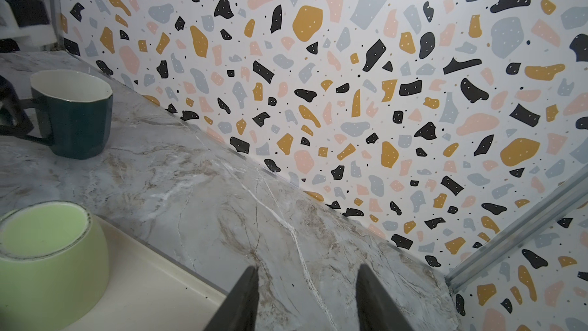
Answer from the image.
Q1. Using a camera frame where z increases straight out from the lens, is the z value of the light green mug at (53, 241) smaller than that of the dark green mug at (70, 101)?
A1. Yes

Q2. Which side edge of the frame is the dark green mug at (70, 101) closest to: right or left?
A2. Left

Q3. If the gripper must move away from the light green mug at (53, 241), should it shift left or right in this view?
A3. Right

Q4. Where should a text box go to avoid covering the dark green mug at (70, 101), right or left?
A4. Right

